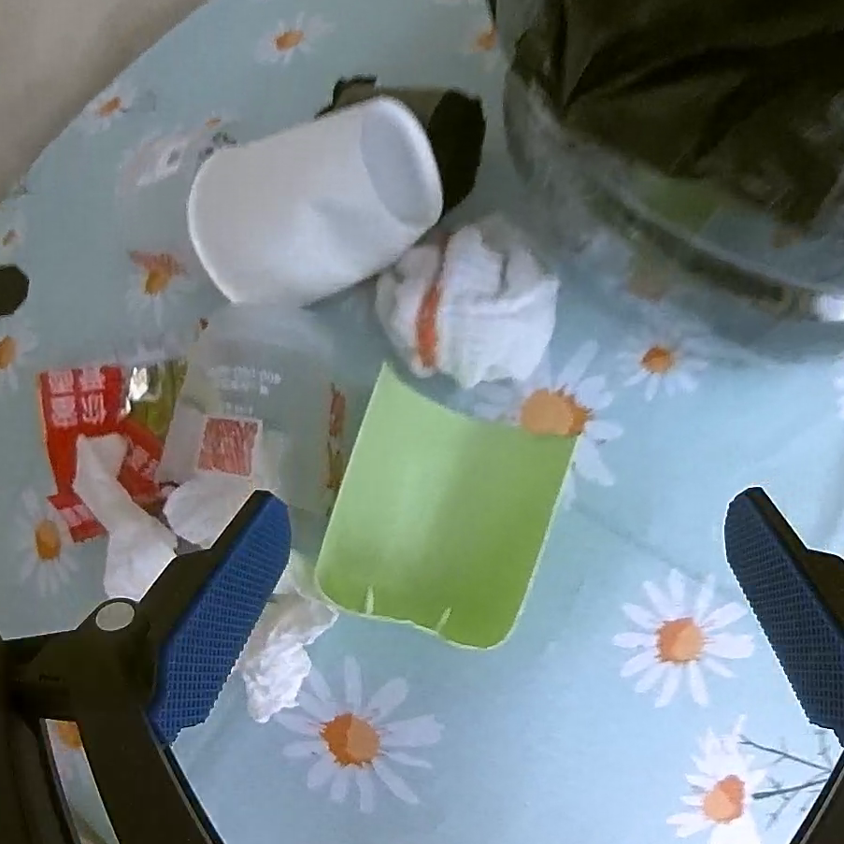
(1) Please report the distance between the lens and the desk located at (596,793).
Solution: That's 16.5 cm.
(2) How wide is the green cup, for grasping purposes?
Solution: Around 7.1 cm, I'd say.
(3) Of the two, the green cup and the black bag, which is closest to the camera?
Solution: The black bag, it seems.
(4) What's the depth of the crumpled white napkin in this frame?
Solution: I'd estimate 20.1 cm.
